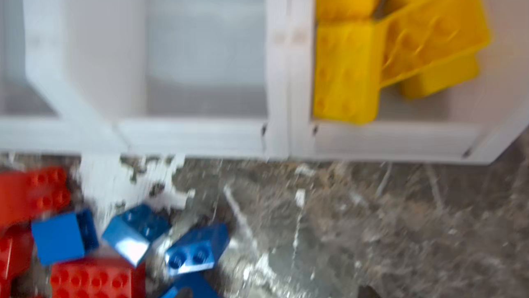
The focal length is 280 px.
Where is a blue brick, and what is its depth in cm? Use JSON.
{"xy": [134, 229], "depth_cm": 18.8}
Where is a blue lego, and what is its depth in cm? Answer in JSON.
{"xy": [66, 238], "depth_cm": 20.9}
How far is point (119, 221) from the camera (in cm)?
18.8
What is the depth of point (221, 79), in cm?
20.6
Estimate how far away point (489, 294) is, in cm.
19.9
